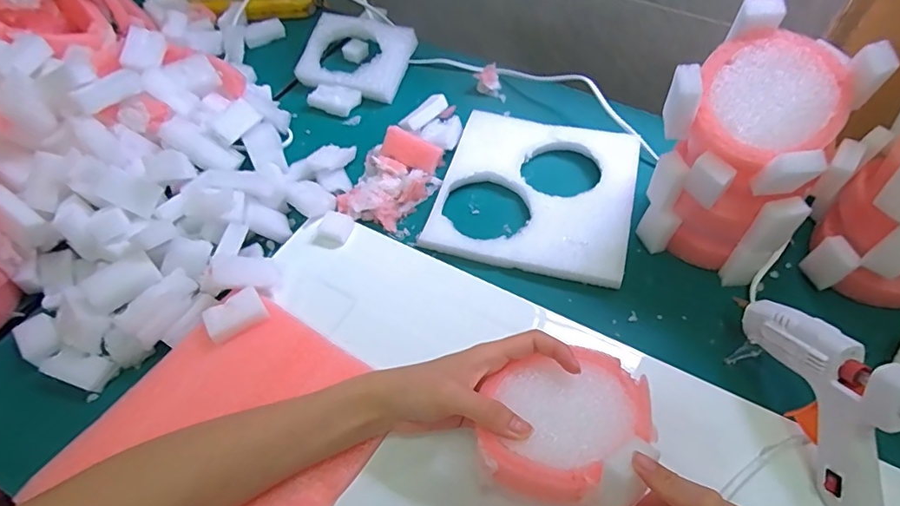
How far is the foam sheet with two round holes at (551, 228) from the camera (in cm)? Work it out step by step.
Edges: (443, 178), (631, 215)
Real size ~ 18.0 cm
Apparent size = sqrt((631 - 443)**2 + (215 - 178)**2) = 192 px
Focal length ~ 510 px
Distance = focal length * real size / apparent size = 510 * 18.0 / 192 = 47.8 cm
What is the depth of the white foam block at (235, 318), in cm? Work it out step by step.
Edges: (206, 331), (262, 301)
Real size ~ 4.8 cm
Apparent size = sqrt((262 - 206)**2 + (331 - 301)**2) = 64 px
Distance = focal length * real size / apparent size = 510 * 4.8 / 64 = 38.2 cm
